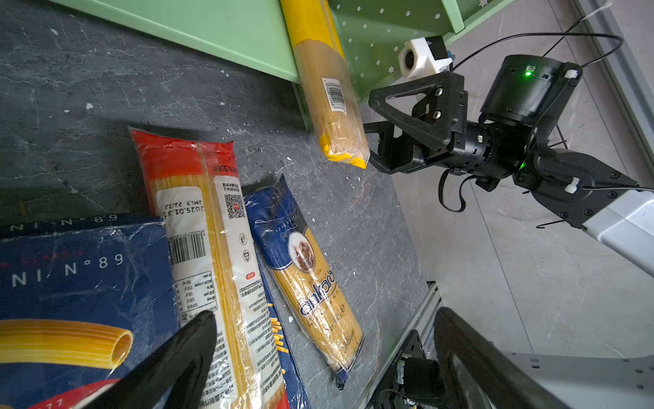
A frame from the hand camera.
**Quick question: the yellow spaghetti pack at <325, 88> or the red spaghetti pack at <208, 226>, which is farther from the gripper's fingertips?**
the yellow spaghetti pack

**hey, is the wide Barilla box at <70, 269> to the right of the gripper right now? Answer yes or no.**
no

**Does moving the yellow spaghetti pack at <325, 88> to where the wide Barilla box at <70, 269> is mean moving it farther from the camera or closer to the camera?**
closer

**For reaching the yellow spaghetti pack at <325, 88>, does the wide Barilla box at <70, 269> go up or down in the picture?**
up

